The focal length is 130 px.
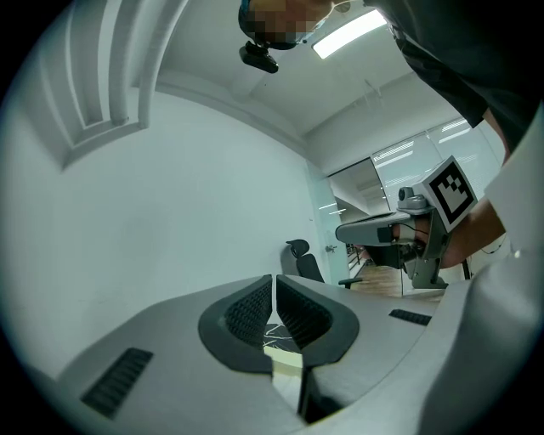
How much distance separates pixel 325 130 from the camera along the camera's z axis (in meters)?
2.241

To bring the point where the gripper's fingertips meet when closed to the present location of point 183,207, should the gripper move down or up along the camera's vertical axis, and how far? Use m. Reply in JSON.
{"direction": "up", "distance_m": 0.107}

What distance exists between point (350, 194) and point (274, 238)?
3121 millimetres

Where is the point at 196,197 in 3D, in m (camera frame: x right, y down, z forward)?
(-0.526, -0.129, 0.817)

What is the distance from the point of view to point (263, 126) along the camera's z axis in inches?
66.17

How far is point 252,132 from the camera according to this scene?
1.449 m

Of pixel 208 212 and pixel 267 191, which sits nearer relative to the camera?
pixel 208 212

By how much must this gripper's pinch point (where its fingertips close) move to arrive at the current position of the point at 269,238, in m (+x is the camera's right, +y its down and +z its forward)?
(-0.028, 0.149, 1.037)

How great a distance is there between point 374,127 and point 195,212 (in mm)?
2908

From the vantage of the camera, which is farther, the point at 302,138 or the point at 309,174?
the point at 302,138

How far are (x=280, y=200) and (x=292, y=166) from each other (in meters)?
0.743

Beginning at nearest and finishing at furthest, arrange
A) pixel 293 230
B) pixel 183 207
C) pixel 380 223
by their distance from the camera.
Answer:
pixel 380 223 → pixel 183 207 → pixel 293 230

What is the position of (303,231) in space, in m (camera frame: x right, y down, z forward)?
(0.385, 0.189, 1.520)

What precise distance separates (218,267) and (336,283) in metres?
1.572

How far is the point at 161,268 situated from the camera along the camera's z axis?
561 millimetres

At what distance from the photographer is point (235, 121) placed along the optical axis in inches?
51.61

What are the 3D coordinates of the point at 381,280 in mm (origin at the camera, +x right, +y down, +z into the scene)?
(2325, 1385, 2069)

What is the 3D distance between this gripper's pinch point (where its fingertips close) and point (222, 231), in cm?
85.1

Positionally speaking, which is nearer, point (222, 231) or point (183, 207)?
point (183, 207)

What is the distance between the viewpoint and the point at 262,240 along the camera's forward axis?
3.558ft

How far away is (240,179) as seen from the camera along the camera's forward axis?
1.116m

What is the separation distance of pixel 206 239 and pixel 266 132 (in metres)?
1.658

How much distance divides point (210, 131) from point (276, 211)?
1.037 metres

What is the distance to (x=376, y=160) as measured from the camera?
1.767 metres

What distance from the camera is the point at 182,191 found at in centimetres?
75.7

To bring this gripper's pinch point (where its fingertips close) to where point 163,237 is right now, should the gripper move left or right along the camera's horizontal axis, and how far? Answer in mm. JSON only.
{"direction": "left", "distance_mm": 643}

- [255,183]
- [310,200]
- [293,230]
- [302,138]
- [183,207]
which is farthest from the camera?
[302,138]
